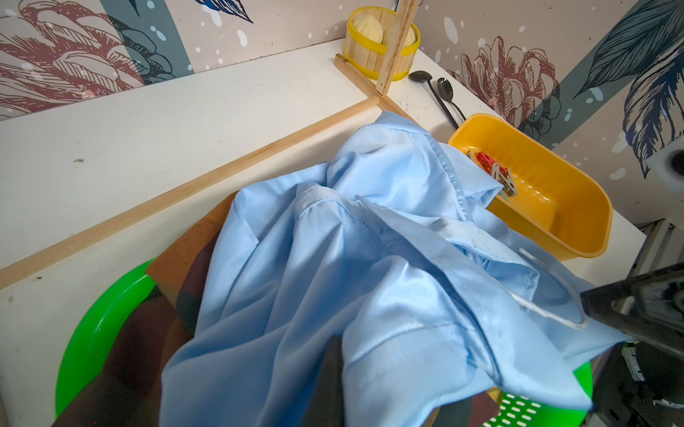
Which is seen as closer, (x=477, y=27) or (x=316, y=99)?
(x=316, y=99)

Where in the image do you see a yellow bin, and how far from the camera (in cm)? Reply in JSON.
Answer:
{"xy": [577, 206], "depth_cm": 39.6}

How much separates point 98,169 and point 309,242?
0.371m

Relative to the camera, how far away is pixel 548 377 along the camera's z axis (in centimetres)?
9.1

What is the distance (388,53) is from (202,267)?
41.5cm

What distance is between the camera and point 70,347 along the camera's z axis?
0.161m

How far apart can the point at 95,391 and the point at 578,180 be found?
60.6cm

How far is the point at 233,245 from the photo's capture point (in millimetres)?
158

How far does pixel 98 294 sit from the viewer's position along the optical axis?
26.1 cm

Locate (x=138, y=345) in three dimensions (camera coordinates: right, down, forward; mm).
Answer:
(-136, 86, 162)

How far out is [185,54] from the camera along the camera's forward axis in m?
0.459

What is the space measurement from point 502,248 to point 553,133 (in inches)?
21.26

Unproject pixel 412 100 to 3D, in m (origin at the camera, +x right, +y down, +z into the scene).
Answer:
(0.156, -0.219, 0.517)

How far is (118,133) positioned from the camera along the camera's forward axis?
362 millimetres

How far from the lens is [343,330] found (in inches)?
3.29

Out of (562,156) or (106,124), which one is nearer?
(106,124)

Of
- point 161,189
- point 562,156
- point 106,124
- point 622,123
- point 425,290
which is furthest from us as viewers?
point 562,156

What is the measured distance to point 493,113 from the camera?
542 millimetres
